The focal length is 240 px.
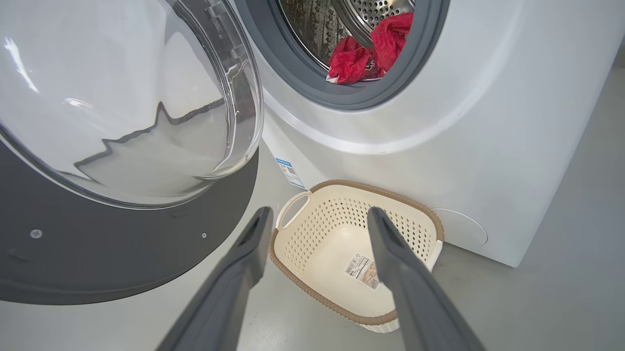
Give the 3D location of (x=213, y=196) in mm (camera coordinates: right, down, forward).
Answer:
(-144, 1, 353)

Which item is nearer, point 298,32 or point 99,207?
point 99,207

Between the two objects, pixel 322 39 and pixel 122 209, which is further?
pixel 322 39

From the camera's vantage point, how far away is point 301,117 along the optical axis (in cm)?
52.2

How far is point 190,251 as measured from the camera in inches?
12.67

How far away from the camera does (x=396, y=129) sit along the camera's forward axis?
0.383 meters

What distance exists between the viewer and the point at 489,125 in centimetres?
27.2

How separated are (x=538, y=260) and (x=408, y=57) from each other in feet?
1.486

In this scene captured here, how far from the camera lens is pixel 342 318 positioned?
1.636 feet

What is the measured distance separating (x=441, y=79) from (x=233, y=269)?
1.074ft

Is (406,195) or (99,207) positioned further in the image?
(406,195)

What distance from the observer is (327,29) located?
1.782 ft

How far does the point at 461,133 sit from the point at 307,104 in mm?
291

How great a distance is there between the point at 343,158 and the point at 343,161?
0.012 meters

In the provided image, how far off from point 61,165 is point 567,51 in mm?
443

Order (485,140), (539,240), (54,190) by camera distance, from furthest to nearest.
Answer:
1. (539,240)
2. (485,140)
3. (54,190)

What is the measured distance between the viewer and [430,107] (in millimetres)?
321

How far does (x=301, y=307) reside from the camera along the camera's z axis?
544mm

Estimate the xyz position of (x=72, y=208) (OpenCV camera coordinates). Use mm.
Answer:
(-214, 12, 208)

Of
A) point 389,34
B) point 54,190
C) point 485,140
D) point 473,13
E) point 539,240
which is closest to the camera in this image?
point 54,190

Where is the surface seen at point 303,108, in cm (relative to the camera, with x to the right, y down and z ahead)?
(-1.5, -18.2, 50.0)

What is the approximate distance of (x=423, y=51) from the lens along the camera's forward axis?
27.7cm

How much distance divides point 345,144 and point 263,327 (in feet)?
1.460
